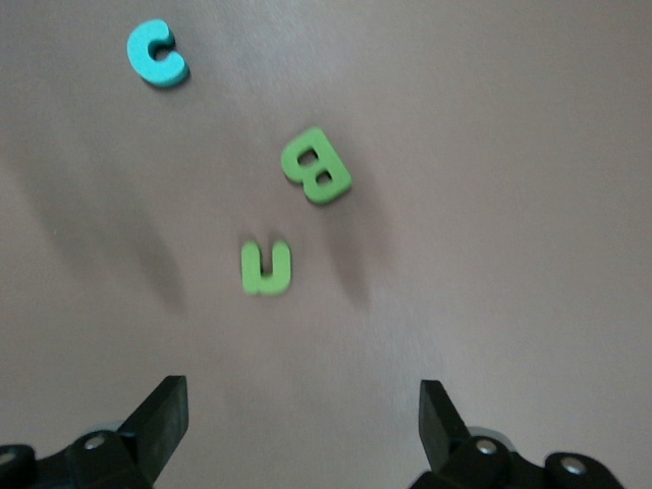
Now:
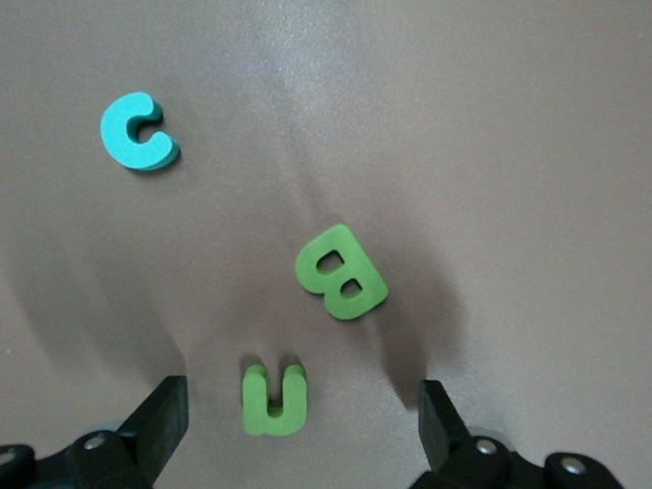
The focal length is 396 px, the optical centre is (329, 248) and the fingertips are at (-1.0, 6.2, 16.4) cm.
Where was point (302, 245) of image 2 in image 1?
[285, 144]
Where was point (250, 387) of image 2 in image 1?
[246, 255]
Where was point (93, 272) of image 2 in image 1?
[120, 168]
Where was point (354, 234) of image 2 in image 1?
[326, 136]
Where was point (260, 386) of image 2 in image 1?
[254, 255]
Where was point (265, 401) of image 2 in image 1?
[258, 267]
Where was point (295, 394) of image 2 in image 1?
[282, 262]
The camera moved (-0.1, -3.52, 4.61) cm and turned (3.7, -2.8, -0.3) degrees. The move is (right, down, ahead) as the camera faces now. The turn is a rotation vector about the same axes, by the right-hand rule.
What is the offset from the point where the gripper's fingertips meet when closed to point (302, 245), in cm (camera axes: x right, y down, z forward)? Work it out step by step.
Same point in image 1: (285, 144)
Lens distortion: small
Without the rotation = (285, 144) rotated by (-3.7, 2.8, 0.3) degrees = (305, 171)
Disparity in y = 171 − 245 = -74 px
Pixels from centre = 171 − 248 = -77 px
Depth = (focal length × move down − pixels from centre × move ahead) / disparity = (396 × (-3.52) − (-77) × 4.61) / (-74) = (-1393.92 − (-354.97)) / (-74) = -1038.95 / (-74) = 14.0 cm
Right of the camera = (x − centre x) × depth / focal length = (302 − 329) × 14.0 / 396 = -1.0 cm
Down from the camera = (y − centre y) × depth / focal length = (245 − 248) × 14.0 / 396 = -0.1 cm
Offset = (right, down, depth) − fingertips = (-1.0, -0.1, 14.0) − (-1.0, 6.2, 16.4) = (0.0, -6.3, -2.4) cm
Between the fingers? no
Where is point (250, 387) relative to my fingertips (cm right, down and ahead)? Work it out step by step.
Same point in image 1: (246, 255)
Lens distortion: small
Without the rotation = (246, 255) rotated by (-3.7, 2.8, 0.3) degrees = (266, 280)
Disparity in y = 280 − 387 = -107 px
Pixels from centre = 280 − 248 = 32 px
Depth = (focal length × move down − pixels from centre × move ahead) / disparity = (396 × (-3.52) − 32 × 4.61) / (-107) = (-1393.92 − 147.52) / (-107) = -1541.44 / (-107) = 14.4 cm
Right of the camera = (x − centre x) × depth / focal length = (250 − 329) × 14.4 / 396 = -2.9 cm
Down from the camera = (y − centre y) × depth / focal length = (387 − 248) × 14.4 / 396 = 5.1 cm
Offset = (right, down, depth) − fingertips = (-2.9, 5.1, 14.4) − (-1.0, 6.2, 16.4) = (-1.9, -1.1, -2.0) cm
Between the fingers? maybe
